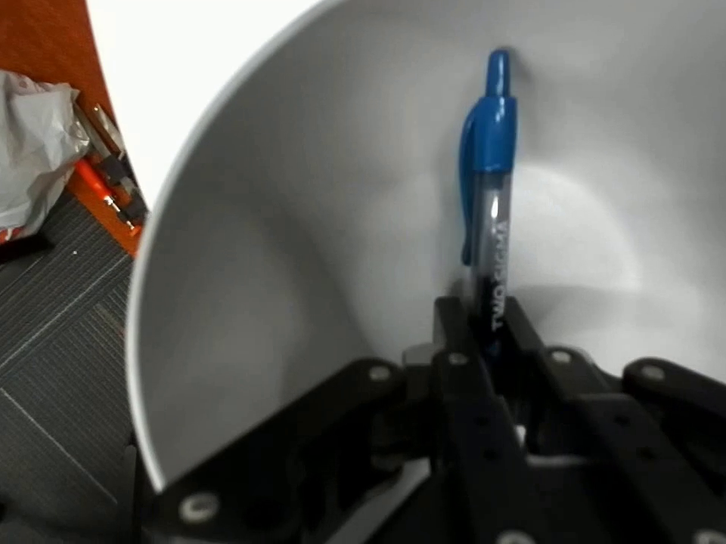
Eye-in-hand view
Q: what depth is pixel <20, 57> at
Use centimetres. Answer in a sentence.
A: The depth is 86.3 cm.
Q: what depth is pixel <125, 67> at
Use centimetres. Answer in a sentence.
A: The depth is 16.3 cm.
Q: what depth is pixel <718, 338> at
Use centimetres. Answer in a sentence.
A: The depth is 15.7 cm.
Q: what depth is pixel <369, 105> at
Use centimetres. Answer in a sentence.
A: The depth is 13.7 cm.
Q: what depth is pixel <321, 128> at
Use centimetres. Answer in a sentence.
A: The depth is 13.2 cm.
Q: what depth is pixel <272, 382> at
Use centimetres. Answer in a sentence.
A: The depth is 15.5 cm.
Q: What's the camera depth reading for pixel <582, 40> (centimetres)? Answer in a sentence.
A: Pixel <582, 40> sits about 13.2 cm away.
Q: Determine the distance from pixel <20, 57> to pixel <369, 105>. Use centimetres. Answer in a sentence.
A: The distance is about 94.2 cm.
